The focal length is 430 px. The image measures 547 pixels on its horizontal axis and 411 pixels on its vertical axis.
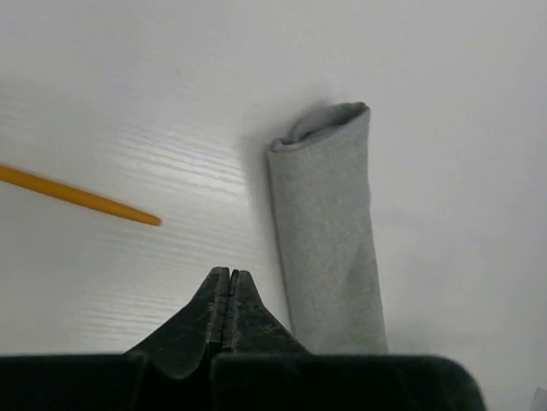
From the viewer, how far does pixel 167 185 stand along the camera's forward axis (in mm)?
258

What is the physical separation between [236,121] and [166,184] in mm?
62

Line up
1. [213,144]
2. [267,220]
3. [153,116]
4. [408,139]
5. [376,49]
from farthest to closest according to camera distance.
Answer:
[408,139] > [376,49] > [267,220] > [213,144] > [153,116]

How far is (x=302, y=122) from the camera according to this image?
11.97 inches

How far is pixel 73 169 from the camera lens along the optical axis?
0.738ft

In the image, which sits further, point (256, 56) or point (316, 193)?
point (316, 193)

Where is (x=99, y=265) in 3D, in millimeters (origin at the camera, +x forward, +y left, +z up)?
(241, 101, -35)

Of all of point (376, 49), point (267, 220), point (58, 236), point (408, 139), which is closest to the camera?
point (58, 236)

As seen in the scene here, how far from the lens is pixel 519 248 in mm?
533

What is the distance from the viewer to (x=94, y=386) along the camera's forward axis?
36 millimetres

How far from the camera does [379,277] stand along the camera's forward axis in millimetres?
373

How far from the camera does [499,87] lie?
0.44m

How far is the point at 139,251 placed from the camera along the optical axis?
25.4cm

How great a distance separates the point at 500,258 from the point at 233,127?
1.278 ft

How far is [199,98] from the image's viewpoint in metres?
0.26

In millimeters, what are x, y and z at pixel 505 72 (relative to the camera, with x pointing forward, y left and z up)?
(443, -230, 131)

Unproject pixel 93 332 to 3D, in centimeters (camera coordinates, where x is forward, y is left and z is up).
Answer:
(24.5, 10.7, -7.6)

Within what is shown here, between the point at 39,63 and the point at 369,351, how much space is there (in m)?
0.33

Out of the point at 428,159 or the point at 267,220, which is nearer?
the point at 267,220

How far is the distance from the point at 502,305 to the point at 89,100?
525 mm

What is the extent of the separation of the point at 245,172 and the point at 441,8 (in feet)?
0.74

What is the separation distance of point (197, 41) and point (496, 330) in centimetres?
50.1

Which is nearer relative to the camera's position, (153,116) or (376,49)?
(153,116)
